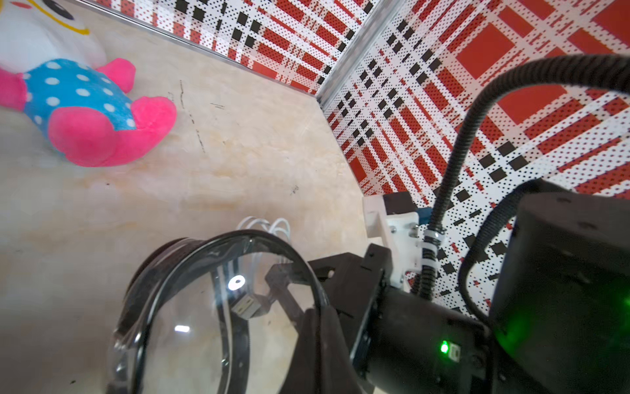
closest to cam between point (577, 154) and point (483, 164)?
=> Point (577, 154).
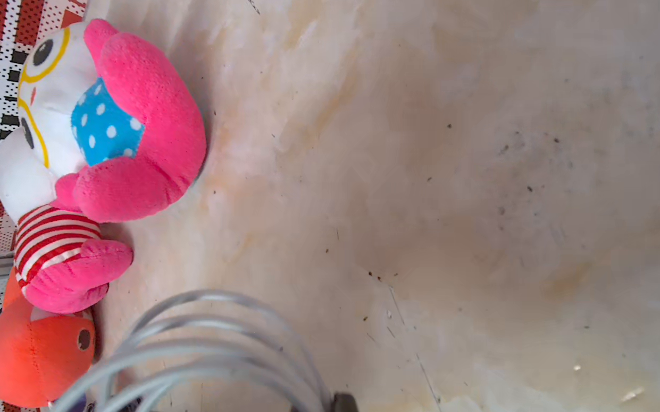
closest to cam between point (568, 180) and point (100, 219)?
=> Point (568, 180).
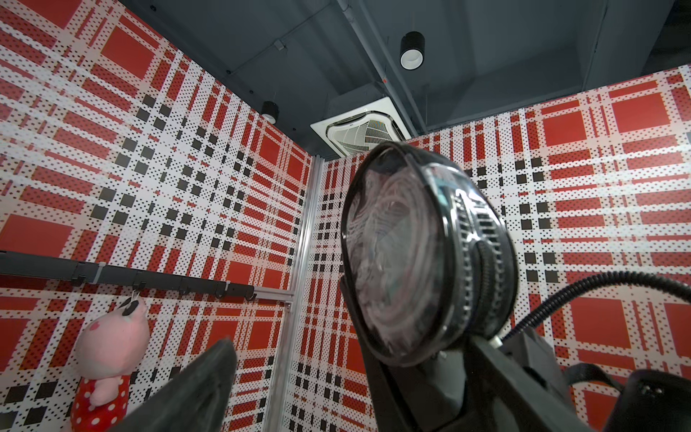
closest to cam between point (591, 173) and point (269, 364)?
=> Point (591, 173).
